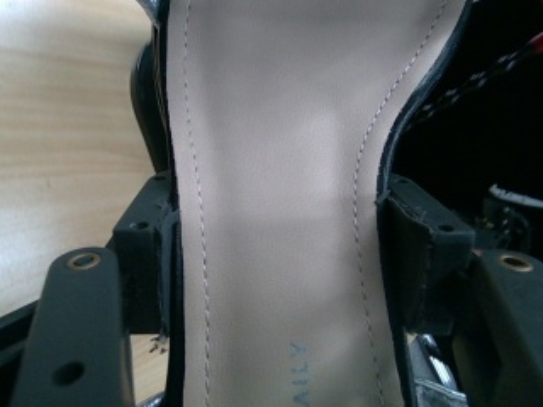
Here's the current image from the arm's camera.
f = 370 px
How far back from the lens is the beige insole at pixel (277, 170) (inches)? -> I'd say 3.6 in.
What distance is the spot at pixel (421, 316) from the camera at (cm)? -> Somewhere near 8.1 cm.
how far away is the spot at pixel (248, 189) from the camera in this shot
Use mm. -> Estimated at 90 mm.
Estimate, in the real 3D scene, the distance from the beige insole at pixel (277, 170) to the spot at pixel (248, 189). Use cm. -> Around 0.9 cm, point to point.
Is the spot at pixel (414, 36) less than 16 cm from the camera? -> yes
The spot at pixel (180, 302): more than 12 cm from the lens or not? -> no
